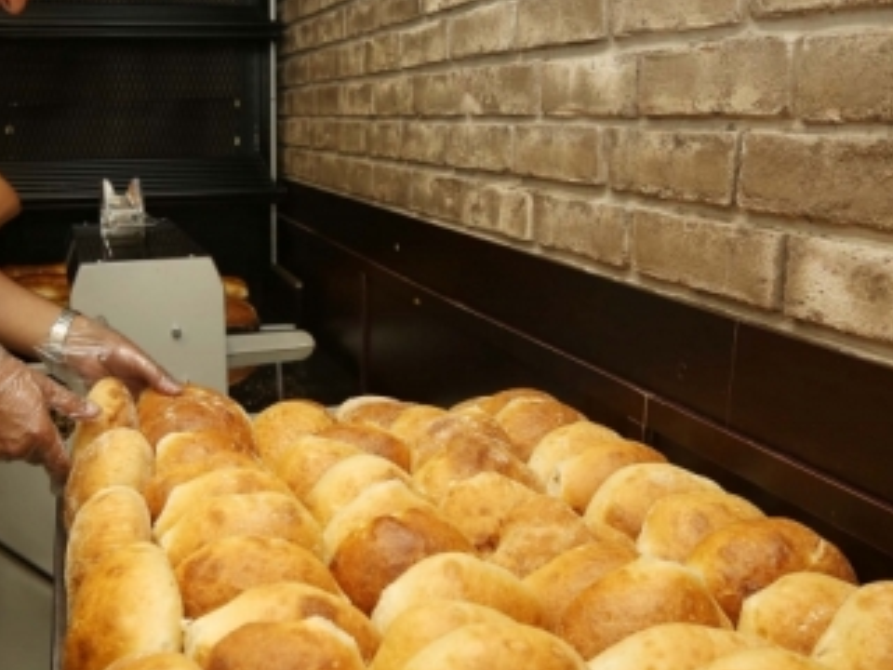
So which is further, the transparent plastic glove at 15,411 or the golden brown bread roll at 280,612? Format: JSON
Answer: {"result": "transparent plastic glove"}
